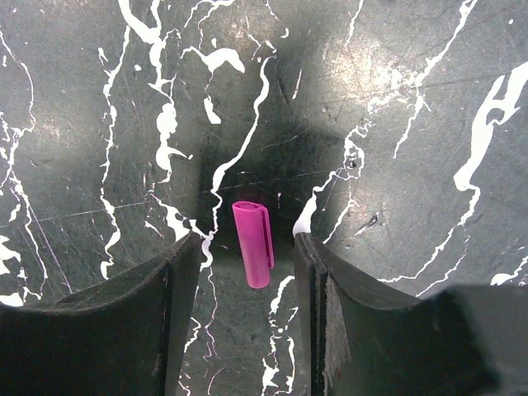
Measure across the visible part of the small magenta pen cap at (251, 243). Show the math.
Physical size ≈ 1.4 cm
Endpoints: (241, 246), (270, 240)
Apparent size = √((270 − 241)² + (246 − 240)²) = 30 px
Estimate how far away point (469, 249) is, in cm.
14.8
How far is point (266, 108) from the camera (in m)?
0.13
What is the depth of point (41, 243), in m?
0.16
